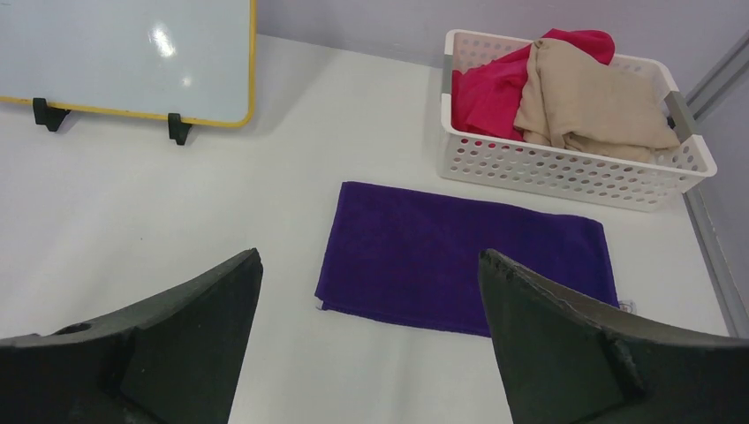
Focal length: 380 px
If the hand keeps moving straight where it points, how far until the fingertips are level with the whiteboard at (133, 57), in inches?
~13.0 in

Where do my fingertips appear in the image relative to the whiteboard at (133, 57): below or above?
below

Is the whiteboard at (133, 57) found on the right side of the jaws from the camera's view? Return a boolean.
false

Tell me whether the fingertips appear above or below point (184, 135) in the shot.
below

